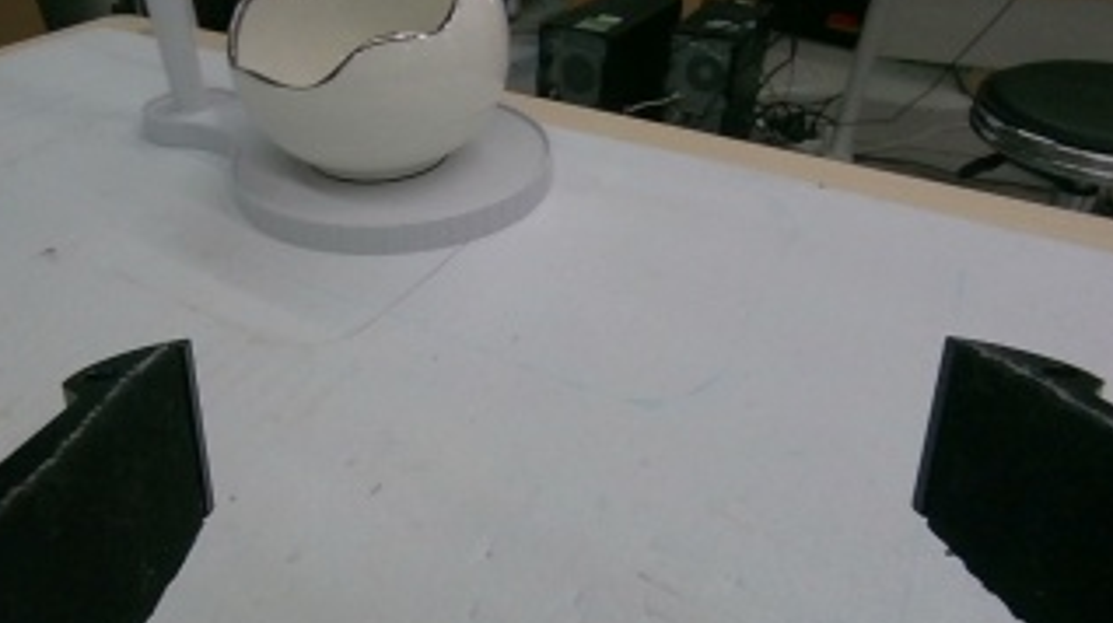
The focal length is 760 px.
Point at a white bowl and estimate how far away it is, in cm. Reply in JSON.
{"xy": [390, 96], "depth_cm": 32.2}
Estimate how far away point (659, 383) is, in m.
0.280
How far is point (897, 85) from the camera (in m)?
2.167
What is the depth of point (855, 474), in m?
0.244
